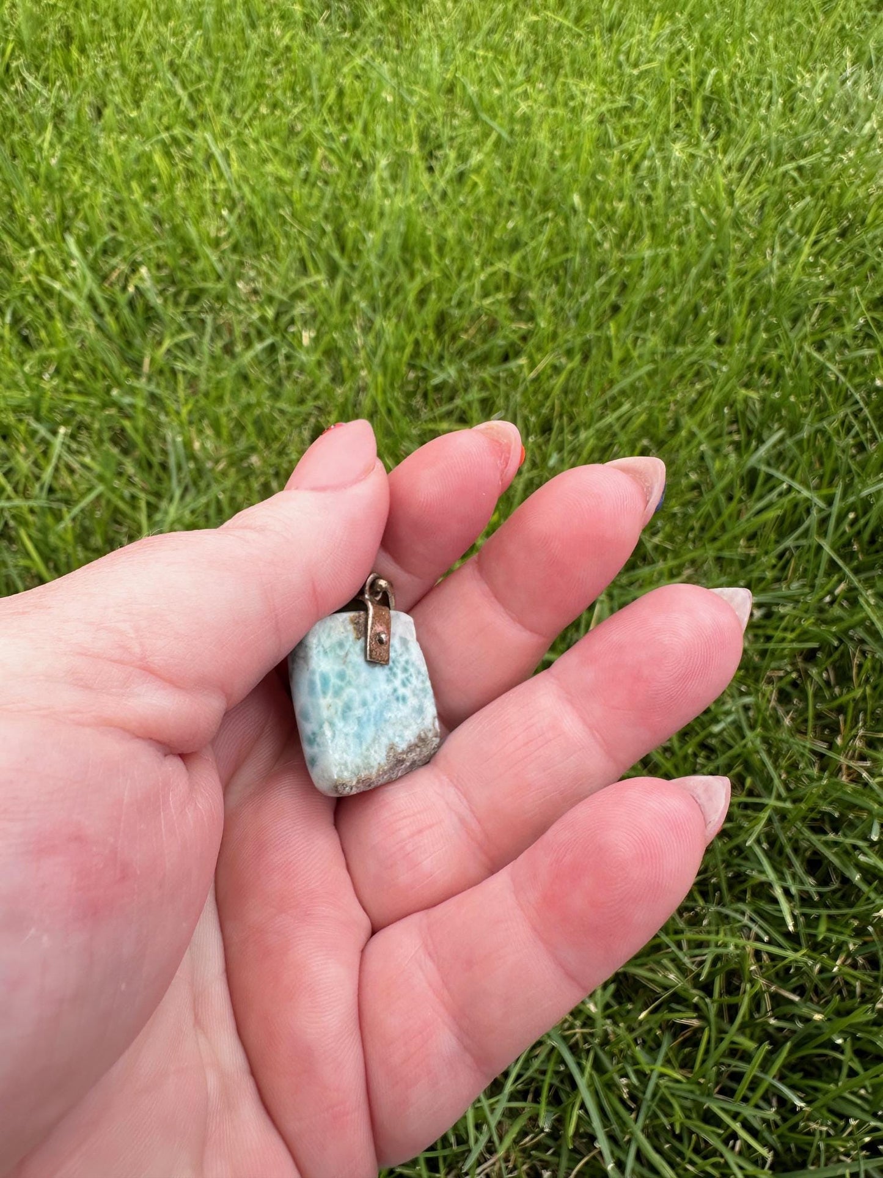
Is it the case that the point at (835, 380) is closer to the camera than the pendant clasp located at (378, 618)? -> No.
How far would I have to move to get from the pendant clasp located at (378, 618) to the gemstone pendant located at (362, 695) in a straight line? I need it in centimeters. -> Approx. 1.1 cm.
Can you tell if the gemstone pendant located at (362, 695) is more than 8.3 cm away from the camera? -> Yes.
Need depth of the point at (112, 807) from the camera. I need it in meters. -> Approx. 0.142 m.
